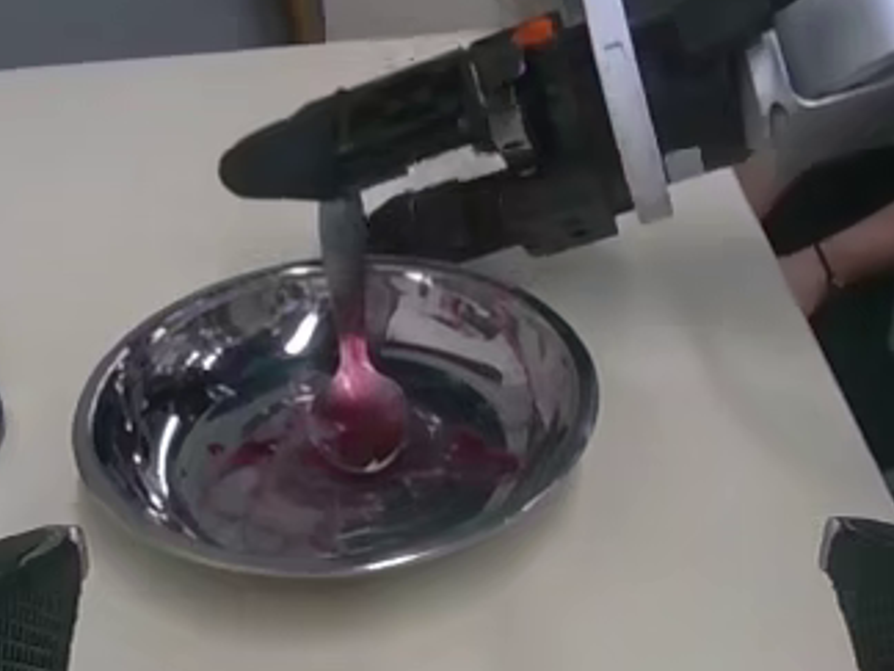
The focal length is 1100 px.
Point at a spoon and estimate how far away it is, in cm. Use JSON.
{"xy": [354, 423], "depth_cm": 30.1}
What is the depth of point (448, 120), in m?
0.286
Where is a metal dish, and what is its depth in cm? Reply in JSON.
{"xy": [194, 451], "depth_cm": 30.4}
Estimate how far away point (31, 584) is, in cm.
9.0
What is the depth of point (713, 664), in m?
0.246
